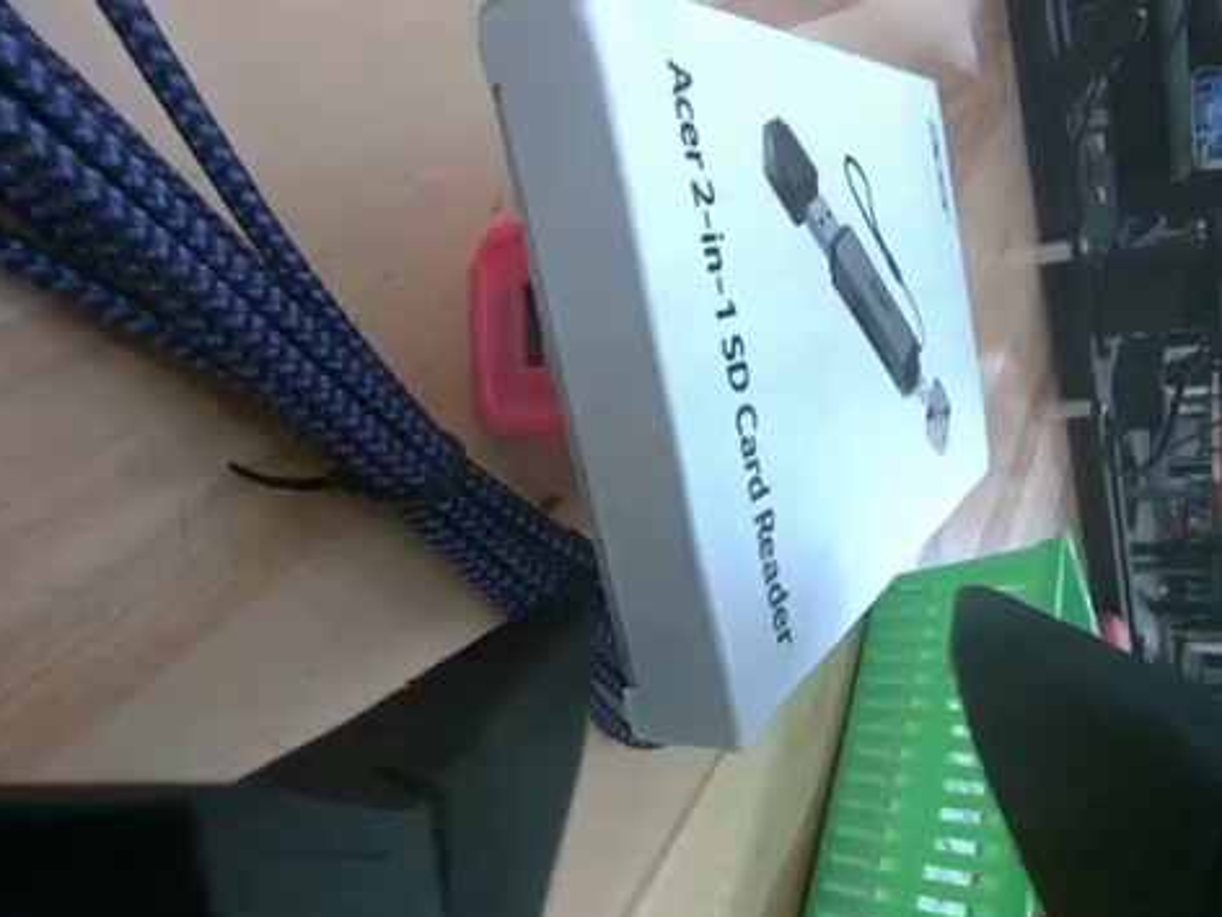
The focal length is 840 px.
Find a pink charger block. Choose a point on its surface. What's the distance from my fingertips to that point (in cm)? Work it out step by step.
Where the fingertips would meet: at (779, 615), depth ≈ 10.9 cm
Pink charger block: at (519, 402), depth ≈ 12.3 cm
Ahead = object depth - fingertip depth = 12.3 - 10.9 = 1.4 cm
Right of the fingertips ≈ -3.7 cm
Down from the fingertips ≈ -2.9 cm
Total distance = √(ahead² + right² + down²) = √(1.4² + (-3.7)² + (-2.9)²) = 4.9 cm
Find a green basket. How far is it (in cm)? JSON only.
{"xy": [915, 863], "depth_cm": 20.0}
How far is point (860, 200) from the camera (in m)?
0.129
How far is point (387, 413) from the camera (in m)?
0.096
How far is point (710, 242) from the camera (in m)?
0.093
